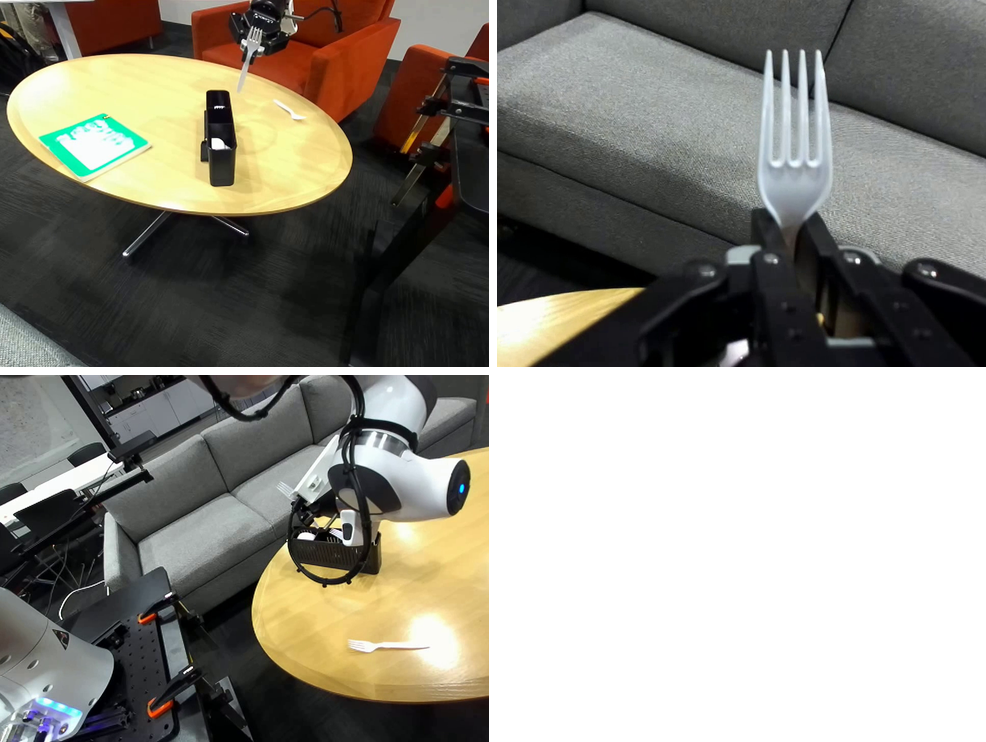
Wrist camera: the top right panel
Q1. Distance between the grey sofa seen at [579, 120] and the point at [937, 116] please
A rough figure will do.
A1. 95 cm

Q2. Estimate how far from the lens the grey sofa seen at [579, 120] is. A rough figure will do.
A2. 86 cm

Q3. How far is the point at [672, 258] from me, looking through this camera? A rough figure will do.
A3. 101 cm

Q4. Relative to the camera, is the point at [853, 107] nearer than the point at [859, 205]? True or false?
A4. false

Q5. Q: distance between the point at [656, 68] and the point at [859, 205]? A rough figure will do.
A5. 58 cm

Q6. How far from the camera would you say the point at [937, 116] is? A rough figure will do.
A6. 129 cm

Q7. Looking at this photo, what's the depth of the point at [832, 60]? A rough figure will do.
A7. 125 cm

